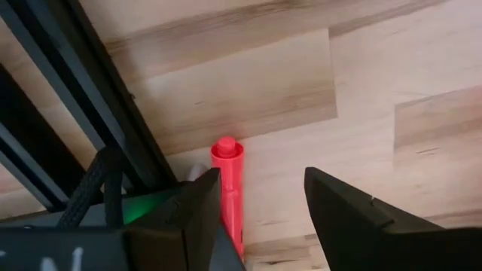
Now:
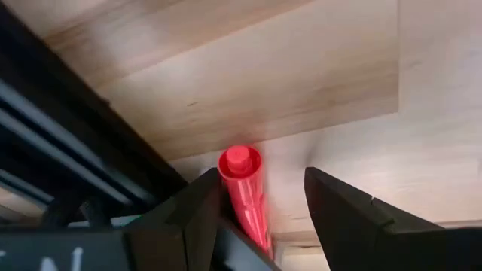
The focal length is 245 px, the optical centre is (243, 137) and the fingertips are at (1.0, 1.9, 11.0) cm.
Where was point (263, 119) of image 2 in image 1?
[245, 118]
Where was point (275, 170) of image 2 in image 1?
[250, 167]
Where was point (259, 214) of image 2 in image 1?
[238, 207]
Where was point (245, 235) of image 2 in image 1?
[226, 232]
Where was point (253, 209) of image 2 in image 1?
[233, 196]
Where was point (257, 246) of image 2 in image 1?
[234, 246]
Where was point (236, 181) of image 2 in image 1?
[224, 161]
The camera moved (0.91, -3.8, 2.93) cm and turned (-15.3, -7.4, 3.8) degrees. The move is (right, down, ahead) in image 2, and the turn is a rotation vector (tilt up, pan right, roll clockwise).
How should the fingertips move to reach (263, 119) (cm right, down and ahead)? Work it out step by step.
In image 1: (245, 118)
Lens distortion: small
Without the rotation = (245, 118) rotated by (15.3, 7.4, -3.8) degrees = (274, 47)
Disparity in y = 47 − 119 = -72 px
Pixels from centre = 47 − 137 = -90 px
Depth = (focal length × move down − pixels from centre × move ahead) / disparity = (245 × (-3.8) − (-90) × 2.93) / (-72) = (-931 − (-263.7)) / (-72) = -667.3 / (-72) = 9.3 cm
Right of the camera = (x − centre x) × depth / focal length = (263 − 243) × 9.3 / 245 = 0.8 cm
Down from the camera = (y − centre y) × depth / focal length = (119 − 137) × 9.3 / 245 = -0.7 cm
Offset = (right, down, depth) − fingertips = (0.8, -0.7, 9.3) − (1.0, 1.9, 11.0) = (-0.2, -2.6, -1.7) cm
Between the fingers? no
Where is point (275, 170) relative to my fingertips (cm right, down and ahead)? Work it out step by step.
In image 1: (250, 167)
Lens distortion: small
Without the rotation = (250, 167) rotated by (15.3, 7.4, -3.8) degrees = (282, 99)
Disparity in y = 99 − 170 = -71 px
Pixels from centre = 99 − 137 = -38 px
Depth = (focal length × move down − pixels from centre × move ahead) / disparity = (245 × (-3.8) − (-38) × 2.93) / (-71) = (-931 − (-111.34)) / (-71) = -819.66 / (-71) = 11.5 cm
Right of the camera = (x − centre x) × depth / focal length = (275 − 243) × 11.5 / 245 = 1.5 cm
Down from the camera = (y − centre y) × depth / focal length = (170 − 137) × 11.5 / 245 = 1.5 cm
Offset = (right, down, depth) − fingertips = (1.5, 1.5, 11.5) − (1.0, 1.9, 11.0) = (0.5, -0.4, 0.5) cm
Between the fingers? maybe
